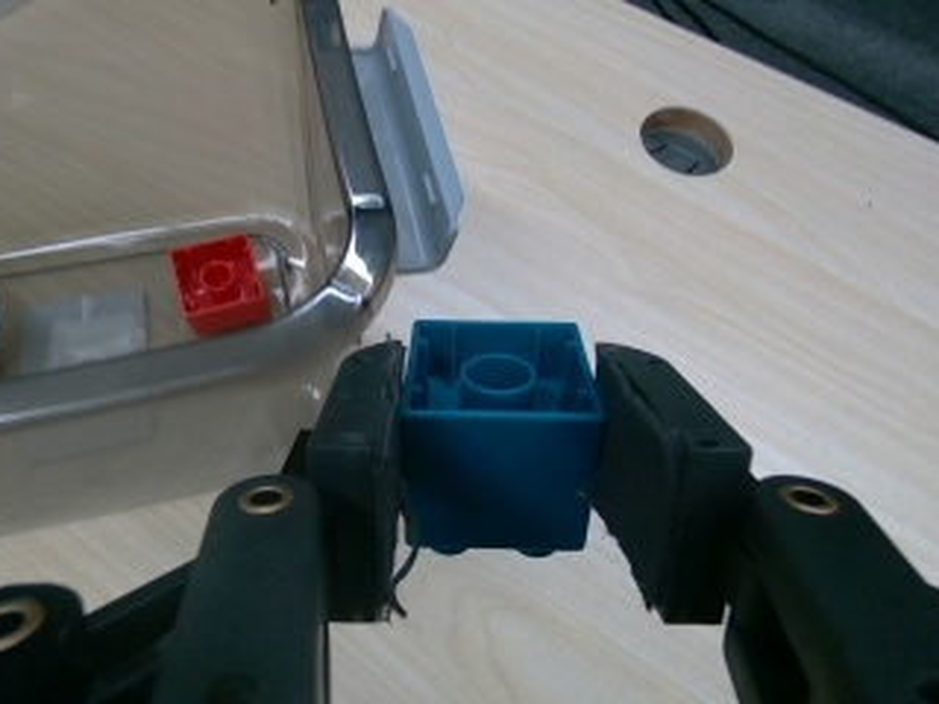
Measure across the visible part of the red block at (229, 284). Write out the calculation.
Physical size ≈ 3.3 cm
Edges: (180, 295), (261, 277)
Size in pixels = sqrt((261 - 180)^2 + (295 - 277)^2) = 83 px
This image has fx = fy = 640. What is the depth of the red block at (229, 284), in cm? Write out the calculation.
Distance from the camera = focal length * physical size / size in pixels = 640 * 3.3 / 83 = 25.4 cm
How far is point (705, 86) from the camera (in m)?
0.360
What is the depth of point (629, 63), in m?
0.365
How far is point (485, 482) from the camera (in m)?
0.093
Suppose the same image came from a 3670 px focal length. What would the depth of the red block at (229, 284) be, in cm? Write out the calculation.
Distance from the camera = focal length * physical size / size in pixels = 3670 * 3.3 / 83 = 145.9 cm
